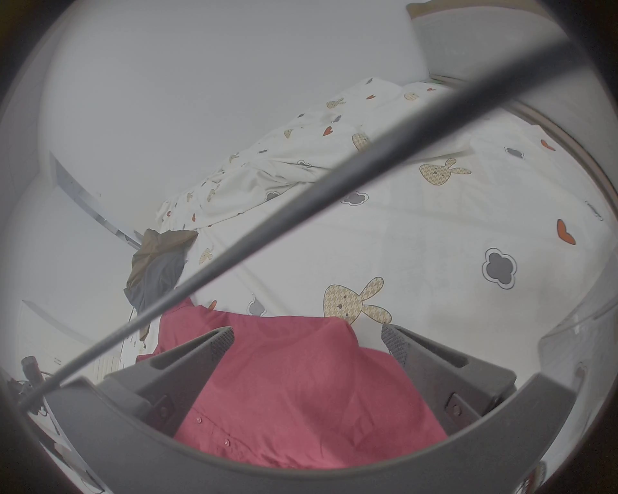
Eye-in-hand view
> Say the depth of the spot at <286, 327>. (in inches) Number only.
7.8
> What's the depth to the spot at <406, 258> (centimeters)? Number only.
18.5
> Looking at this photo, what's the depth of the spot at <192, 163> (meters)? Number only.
0.845
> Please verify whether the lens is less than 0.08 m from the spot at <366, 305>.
No.
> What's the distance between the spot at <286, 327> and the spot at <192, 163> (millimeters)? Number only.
1147
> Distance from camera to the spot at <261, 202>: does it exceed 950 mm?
No.
